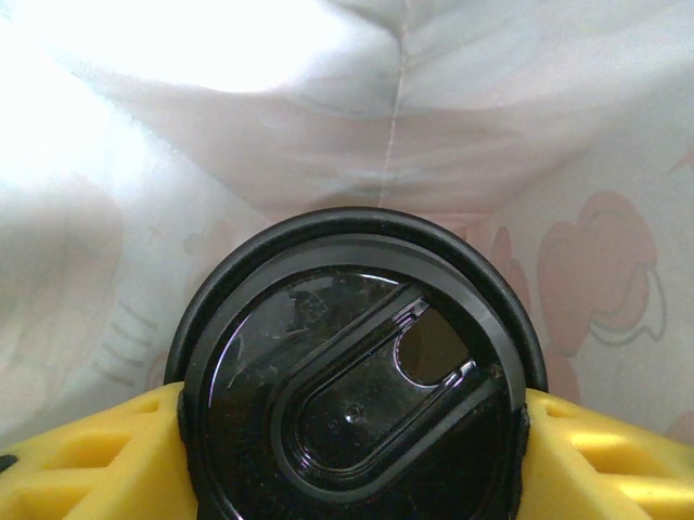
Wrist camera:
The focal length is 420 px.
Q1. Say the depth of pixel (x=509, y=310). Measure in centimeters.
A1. 9.0 cm from the camera.

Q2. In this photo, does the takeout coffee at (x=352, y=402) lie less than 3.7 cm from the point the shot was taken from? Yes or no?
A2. no

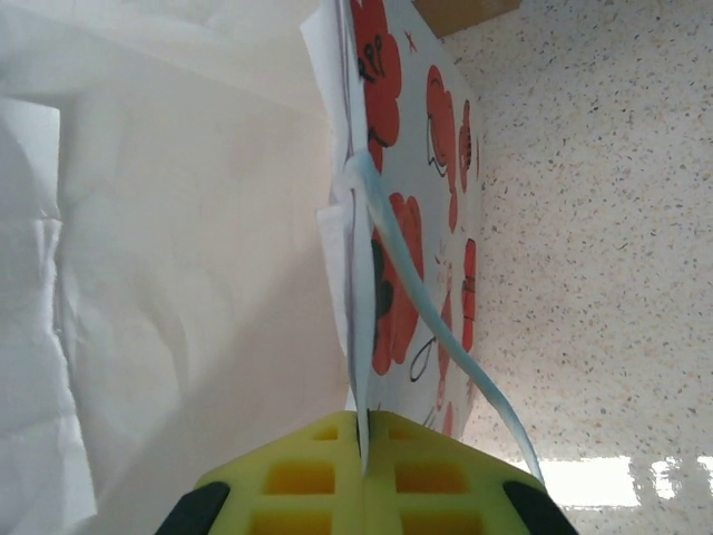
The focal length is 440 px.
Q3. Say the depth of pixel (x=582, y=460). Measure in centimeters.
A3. 29.8 cm from the camera.

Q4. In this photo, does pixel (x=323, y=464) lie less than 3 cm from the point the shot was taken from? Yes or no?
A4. no

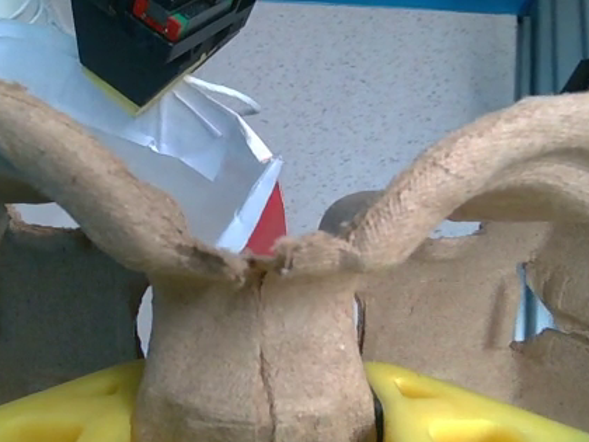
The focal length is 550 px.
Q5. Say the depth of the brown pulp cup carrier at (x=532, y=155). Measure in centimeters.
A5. 6.8 cm from the camera.

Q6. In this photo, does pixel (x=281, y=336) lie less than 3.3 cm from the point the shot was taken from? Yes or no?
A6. no

